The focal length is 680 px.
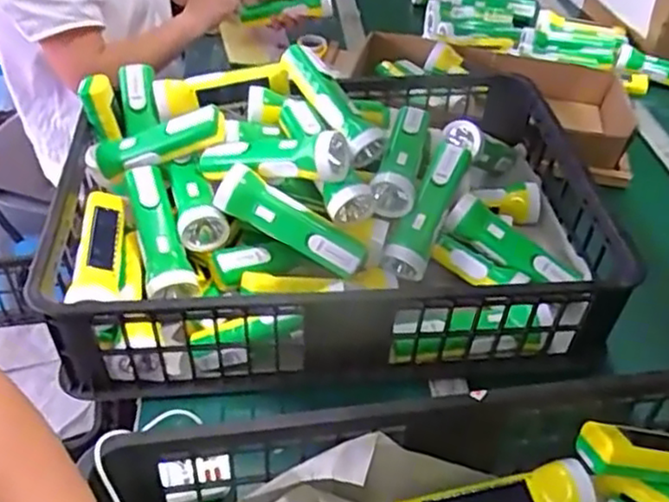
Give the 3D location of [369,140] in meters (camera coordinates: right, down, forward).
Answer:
(0.041, -0.127, 0.787)

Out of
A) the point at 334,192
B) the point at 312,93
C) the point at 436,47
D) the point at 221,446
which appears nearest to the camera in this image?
the point at 221,446

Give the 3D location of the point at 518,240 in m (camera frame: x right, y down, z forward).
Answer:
(0.212, -0.012, 0.788)

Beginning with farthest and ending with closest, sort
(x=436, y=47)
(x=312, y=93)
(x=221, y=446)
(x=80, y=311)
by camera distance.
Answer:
1. (x=436, y=47)
2. (x=312, y=93)
3. (x=80, y=311)
4. (x=221, y=446)

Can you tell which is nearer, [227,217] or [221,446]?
[221,446]

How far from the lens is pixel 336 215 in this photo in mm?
749

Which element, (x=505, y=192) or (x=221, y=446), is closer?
(x=221, y=446)

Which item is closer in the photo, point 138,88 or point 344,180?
point 344,180

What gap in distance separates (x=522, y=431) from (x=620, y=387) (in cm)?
8.9

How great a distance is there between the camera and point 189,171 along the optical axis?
778 millimetres

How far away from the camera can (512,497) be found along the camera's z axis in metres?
0.584

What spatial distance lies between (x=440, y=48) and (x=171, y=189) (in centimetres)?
55.0

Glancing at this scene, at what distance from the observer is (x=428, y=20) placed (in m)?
1.333

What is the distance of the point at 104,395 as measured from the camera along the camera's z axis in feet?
2.222

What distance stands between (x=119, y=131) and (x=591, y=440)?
60.8 centimetres

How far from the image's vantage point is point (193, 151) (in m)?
0.770

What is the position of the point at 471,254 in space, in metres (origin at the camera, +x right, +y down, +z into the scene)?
(0.157, 0.003, 0.783)

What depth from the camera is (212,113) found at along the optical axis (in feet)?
2.489

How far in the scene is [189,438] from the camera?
1.680 ft

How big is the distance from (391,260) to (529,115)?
336 millimetres

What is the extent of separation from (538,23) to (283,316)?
98.1 cm

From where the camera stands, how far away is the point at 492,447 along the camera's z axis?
582mm

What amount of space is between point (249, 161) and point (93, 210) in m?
0.185
